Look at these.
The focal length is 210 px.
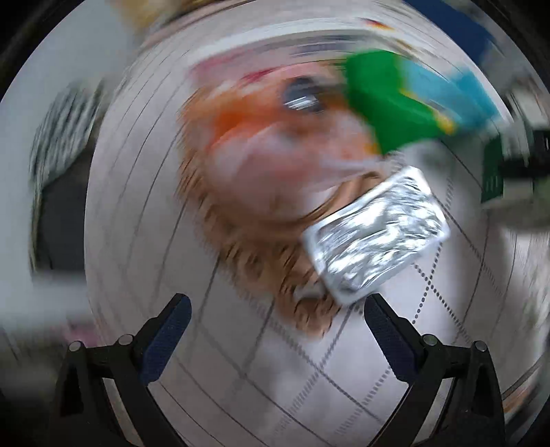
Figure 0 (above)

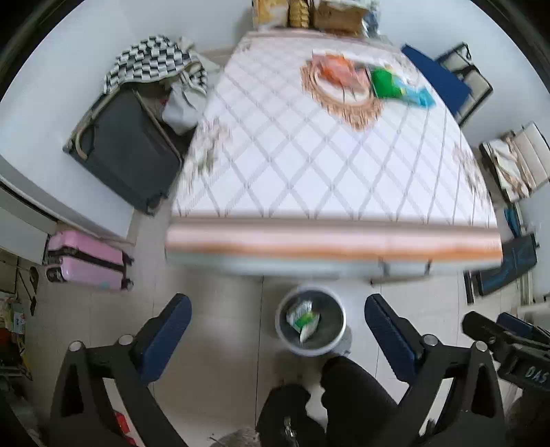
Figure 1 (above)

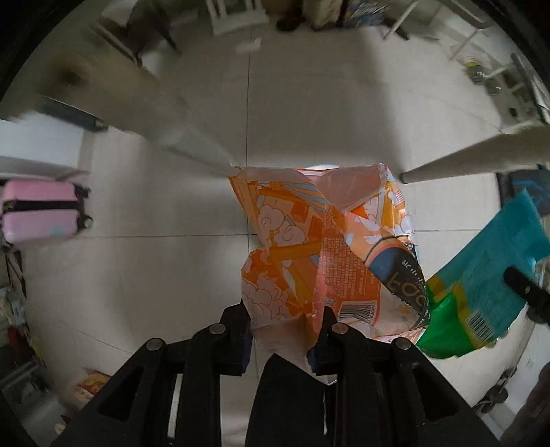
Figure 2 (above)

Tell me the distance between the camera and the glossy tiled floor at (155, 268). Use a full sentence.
Along the camera's viewing axis, the glossy tiled floor at (155, 268) is 68 centimetres out.

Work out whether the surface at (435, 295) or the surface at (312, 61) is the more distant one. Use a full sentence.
Between the surface at (435, 295) and the surface at (312, 61), the one lying at greater depth is the surface at (312, 61).

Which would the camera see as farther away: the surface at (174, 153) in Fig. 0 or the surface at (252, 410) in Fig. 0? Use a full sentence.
Between the surface at (174, 153) in Fig. 0 and the surface at (252, 410) in Fig. 0, the object deeper in the scene is the surface at (174, 153) in Fig. 0.

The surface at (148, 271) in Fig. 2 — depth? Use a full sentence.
In camera coordinates, the surface at (148, 271) in Fig. 2 has a depth of 68 centimetres.

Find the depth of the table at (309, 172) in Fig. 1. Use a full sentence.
From the lens, the table at (309, 172) in Fig. 1 is about 32 centimetres away.

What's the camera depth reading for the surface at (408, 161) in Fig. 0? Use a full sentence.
Along the camera's viewing axis, the surface at (408, 161) in Fig. 0 is 14 centimetres out.

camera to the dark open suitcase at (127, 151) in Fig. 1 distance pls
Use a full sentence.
The depth of the dark open suitcase at (127, 151) in Fig. 1 is 75 centimetres.

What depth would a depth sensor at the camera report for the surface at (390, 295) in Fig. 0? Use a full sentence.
Relative to the camera, the surface at (390, 295) in Fig. 0 sits at a depth of 13 centimetres.

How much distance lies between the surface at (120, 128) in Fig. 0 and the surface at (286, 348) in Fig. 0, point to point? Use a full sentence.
Taking depth into account, the surface at (120, 128) in Fig. 0 and the surface at (286, 348) in Fig. 0 are 37 centimetres apart.

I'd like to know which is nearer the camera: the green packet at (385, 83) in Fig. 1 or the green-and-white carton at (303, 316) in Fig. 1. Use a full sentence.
The green packet at (385, 83) in Fig. 1 and the green-and-white carton at (303, 316) in Fig. 1 differ in depth, and the closer of them is the green packet.

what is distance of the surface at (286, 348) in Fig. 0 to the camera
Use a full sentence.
The surface at (286, 348) in Fig. 0 has a depth from the camera of 14 centimetres.

